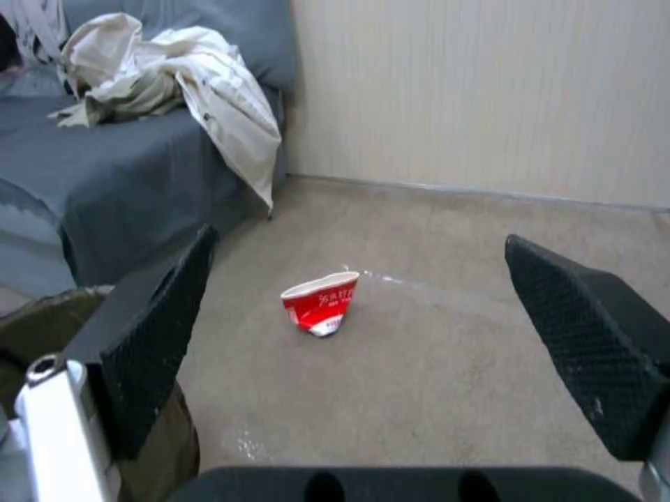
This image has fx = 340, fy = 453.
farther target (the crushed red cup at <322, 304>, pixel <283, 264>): Pixel <283, 264>
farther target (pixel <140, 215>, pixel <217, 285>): Pixel <217, 285>
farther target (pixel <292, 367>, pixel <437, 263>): Pixel <437, 263>
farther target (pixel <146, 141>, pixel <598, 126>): Pixel <598, 126>
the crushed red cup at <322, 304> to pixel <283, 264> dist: 23 cm
